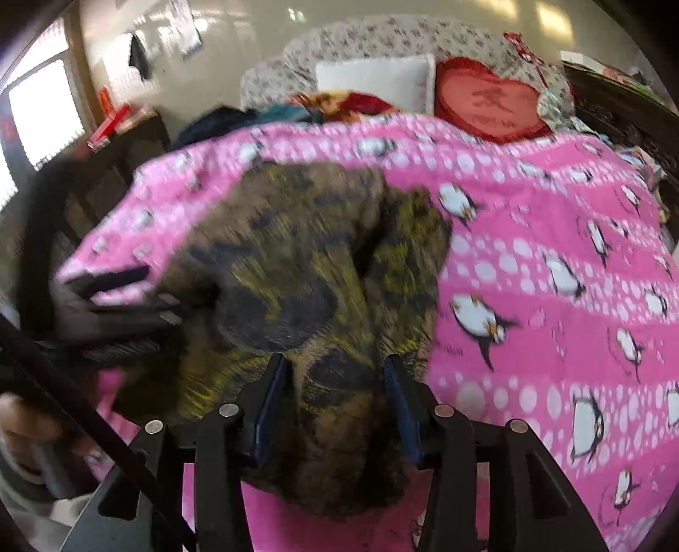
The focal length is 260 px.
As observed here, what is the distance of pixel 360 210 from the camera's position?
15.8cm

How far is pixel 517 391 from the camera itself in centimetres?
11.6

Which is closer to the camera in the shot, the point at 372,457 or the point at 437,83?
the point at 372,457

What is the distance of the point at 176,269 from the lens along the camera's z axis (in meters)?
0.175

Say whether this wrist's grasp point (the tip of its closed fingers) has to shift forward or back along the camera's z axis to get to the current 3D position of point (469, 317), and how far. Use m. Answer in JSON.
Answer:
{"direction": "forward", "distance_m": 0.028}

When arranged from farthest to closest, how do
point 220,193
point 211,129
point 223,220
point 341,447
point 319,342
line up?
point 211,129 > point 220,193 > point 223,220 > point 319,342 > point 341,447

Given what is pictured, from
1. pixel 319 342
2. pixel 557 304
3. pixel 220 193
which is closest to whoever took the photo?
pixel 319 342

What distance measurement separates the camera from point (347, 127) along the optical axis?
1.578 feet

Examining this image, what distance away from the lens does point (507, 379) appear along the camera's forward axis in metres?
0.122

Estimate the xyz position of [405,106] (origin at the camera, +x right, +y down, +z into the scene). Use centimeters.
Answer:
(20.8, -54.6, 60.5)

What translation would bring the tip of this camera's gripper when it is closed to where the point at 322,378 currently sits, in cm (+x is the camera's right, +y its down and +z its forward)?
(-0.6, 0.1, -2.1)

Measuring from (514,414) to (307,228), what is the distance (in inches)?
6.73

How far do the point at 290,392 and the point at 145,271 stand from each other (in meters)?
0.189

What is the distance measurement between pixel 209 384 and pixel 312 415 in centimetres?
6.7

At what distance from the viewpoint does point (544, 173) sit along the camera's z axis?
0.639 feet

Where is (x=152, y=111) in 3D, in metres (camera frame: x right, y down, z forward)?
(-1.298, -1.298, 1.176)

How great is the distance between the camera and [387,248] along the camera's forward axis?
0.514ft

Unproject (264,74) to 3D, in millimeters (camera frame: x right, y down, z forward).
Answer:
(-280, -881, 750)

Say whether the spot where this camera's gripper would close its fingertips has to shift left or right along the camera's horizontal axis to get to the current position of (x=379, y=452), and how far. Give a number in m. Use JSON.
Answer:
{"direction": "right", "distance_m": 0.019}

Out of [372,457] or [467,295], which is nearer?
[372,457]

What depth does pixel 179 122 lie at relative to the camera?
129.1 centimetres

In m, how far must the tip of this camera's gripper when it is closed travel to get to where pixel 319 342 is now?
0.018

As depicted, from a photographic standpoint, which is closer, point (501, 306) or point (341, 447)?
point (341, 447)

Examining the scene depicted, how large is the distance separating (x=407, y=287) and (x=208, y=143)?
0.439m

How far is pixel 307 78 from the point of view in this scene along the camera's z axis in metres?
0.725

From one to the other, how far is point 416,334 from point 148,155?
2.309 m

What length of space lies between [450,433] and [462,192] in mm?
241
